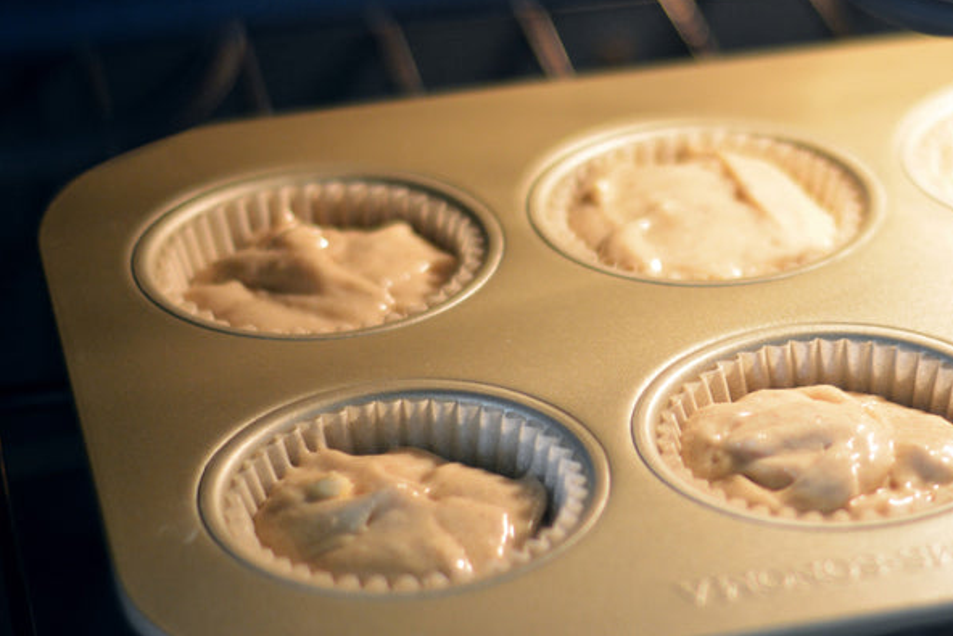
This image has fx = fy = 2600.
Query: Is it the case that the spot at pixel (161, 355) lies farther from the camera than the spot at pixel (552, 140)?
Result: No
Query: Between the muffin tin at (768, 327) and the spot at pixel (348, 546), how far is it?
Result: 9.2 cm
Query: What is the depth value of the spot at pixel (586, 353)?
Result: 48.7 cm
Query: Is the paper cupcake liner at (396, 429) more distant from the camera than 100 cm?
Result: No
Query: Guess how far the muffin tin is from the lens.
Result: 49.5 cm
Query: Camera distance of the spot at pixel (348, 546)?
Result: 45.2 cm
Query: Please compute the straight-line distance between the paper cupcake liner at (396, 429) and the spot at pixel (161, 355).
Result: 4.7 cm
Query: How far is the spot at pixel (552, 140) away from the spot at pixel (586, 353)?
Result: 8.5 cm
